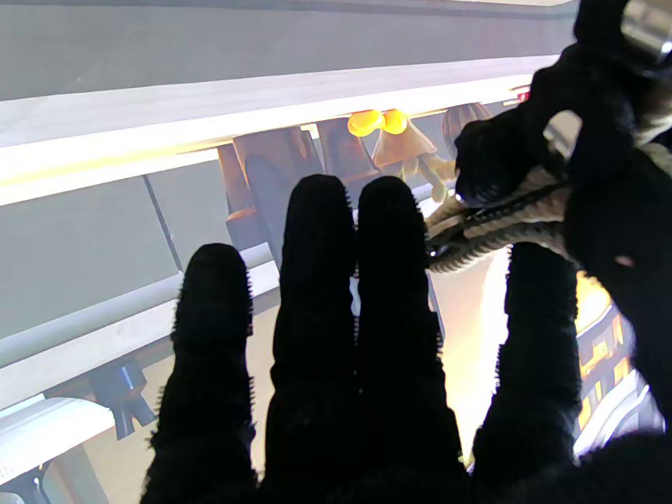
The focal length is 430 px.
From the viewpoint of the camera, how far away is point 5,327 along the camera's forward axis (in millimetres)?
318

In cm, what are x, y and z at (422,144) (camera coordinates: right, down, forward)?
(11.6, -14.3, 55.3)

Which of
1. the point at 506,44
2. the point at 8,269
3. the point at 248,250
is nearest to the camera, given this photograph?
the point at 8,269

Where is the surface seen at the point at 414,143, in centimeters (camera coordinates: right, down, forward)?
(10.3, -14.1, 54.5)

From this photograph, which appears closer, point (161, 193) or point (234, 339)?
point (234, 339)

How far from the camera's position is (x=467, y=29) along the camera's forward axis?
0.639 meters

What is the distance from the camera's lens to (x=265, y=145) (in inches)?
16.85

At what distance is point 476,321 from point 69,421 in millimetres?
491

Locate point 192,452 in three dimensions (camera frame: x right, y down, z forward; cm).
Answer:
(-3.0, 4.2, 9.4)

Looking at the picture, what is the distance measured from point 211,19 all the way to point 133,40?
75 mm

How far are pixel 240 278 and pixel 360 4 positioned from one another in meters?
0.506

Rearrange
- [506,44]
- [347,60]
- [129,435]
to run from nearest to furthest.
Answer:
[129,435] → [347,60] → [506,44]

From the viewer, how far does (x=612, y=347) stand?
94.3 cm

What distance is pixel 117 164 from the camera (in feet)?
1.174

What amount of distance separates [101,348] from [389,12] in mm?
499

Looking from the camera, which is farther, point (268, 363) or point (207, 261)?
point (268, 363)

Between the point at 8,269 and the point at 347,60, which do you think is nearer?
the point at 8,269

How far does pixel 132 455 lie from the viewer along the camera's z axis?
358mm

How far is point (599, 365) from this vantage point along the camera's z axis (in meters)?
0.904

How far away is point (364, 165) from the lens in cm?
49.5

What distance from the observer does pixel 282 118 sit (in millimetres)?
439

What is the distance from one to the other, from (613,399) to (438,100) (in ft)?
2.732

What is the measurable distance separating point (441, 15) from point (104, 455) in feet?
2.146
